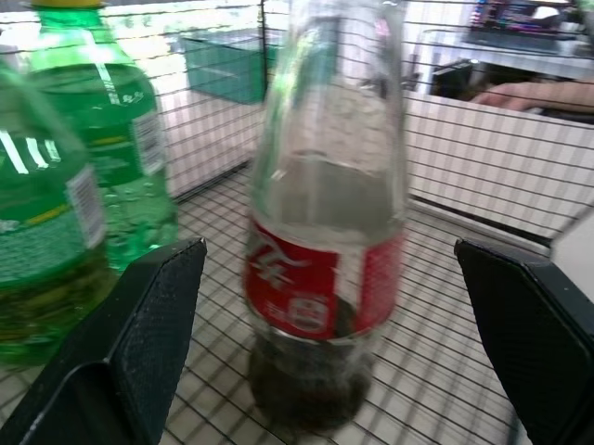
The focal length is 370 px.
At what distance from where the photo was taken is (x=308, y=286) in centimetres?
10.7

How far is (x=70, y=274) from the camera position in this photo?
145 mm

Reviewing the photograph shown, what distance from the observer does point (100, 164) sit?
172mm

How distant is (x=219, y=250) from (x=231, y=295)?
46 mm

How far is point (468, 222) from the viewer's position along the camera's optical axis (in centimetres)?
30.2

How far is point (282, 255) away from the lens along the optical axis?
0.345 ft

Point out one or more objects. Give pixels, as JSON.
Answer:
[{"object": "glass bottle", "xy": [326, 240]}]

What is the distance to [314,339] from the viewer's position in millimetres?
116

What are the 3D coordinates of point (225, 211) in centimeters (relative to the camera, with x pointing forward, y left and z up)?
(30.7, 5.9, 1.2)

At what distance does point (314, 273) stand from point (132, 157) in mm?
127

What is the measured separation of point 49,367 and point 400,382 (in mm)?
169

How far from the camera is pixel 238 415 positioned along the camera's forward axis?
0.169 m

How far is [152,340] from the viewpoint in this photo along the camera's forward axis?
65 mm

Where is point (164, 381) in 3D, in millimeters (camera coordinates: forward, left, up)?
(69, 25, -29)

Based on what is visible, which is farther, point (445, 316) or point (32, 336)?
point (445, 316)

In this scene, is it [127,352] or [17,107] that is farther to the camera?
[17,107]

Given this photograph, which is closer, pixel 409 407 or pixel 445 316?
pixel 409 407

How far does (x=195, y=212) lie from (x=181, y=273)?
23.0cm
